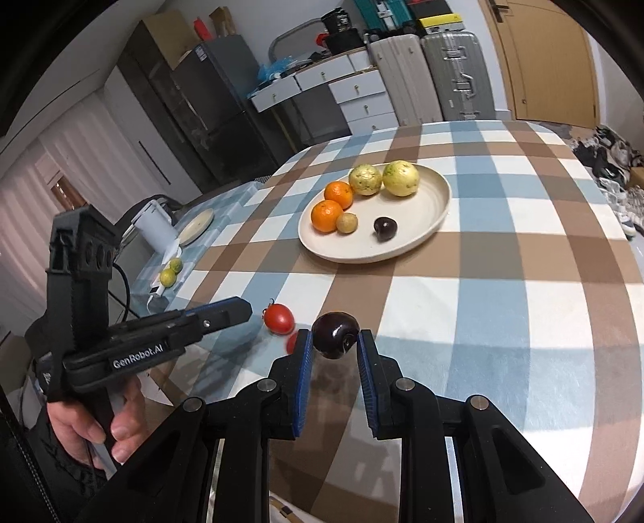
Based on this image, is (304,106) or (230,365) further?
(304,106)

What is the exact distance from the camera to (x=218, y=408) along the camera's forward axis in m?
0.06

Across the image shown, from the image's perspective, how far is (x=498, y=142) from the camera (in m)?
0.34

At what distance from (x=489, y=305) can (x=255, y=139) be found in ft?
8.09

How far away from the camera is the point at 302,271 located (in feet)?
1.02

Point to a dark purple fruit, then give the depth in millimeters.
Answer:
[336,336], 116 millimeters

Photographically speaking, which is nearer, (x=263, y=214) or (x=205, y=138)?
(x=263, y=214)

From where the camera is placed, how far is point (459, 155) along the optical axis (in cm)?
35.2

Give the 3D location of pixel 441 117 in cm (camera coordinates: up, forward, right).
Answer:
(111.2, 132.6, 74.6)

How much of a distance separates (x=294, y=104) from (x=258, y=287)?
8.512 feet

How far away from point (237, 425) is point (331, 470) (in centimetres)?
14.6

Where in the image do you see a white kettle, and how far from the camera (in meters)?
[155,227], 0.945 meters

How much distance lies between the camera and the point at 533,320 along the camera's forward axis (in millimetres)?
156

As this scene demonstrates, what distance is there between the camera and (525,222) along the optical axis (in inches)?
8.52

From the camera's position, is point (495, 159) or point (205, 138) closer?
point (495, 159)

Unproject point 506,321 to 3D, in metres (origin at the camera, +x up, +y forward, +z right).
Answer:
(-0.037, 0.168, 0.146)

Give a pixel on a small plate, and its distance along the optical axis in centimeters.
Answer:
(197, 225), 91.0 centimeters

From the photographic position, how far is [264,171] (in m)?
2.40

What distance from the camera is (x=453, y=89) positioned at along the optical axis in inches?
43.38

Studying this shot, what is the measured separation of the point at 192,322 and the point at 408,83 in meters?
1.78
